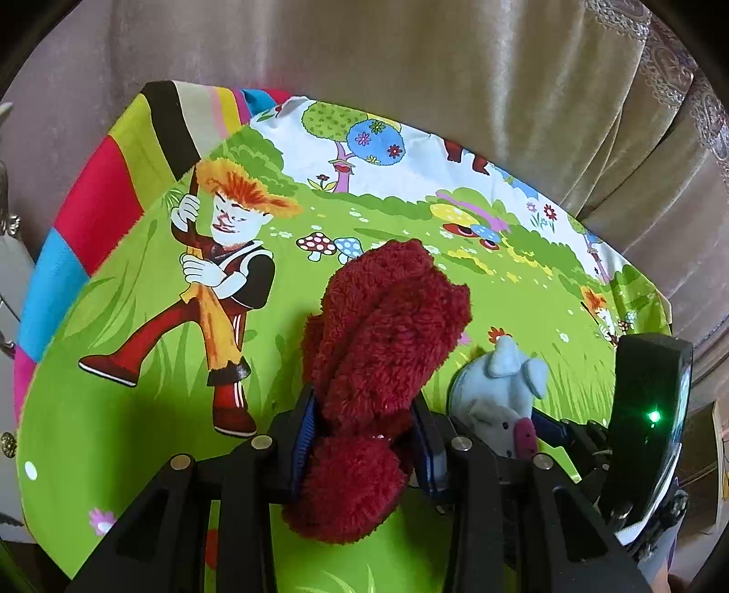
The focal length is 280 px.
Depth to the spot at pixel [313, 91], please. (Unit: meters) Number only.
0.342

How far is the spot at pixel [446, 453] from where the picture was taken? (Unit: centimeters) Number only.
7.4

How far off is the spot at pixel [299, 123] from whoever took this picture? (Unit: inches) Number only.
14.2

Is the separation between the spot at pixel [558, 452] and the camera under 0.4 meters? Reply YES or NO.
YES.

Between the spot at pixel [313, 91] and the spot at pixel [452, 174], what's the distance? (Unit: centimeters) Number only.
27.6

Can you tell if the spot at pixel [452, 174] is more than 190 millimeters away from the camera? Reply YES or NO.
YES.

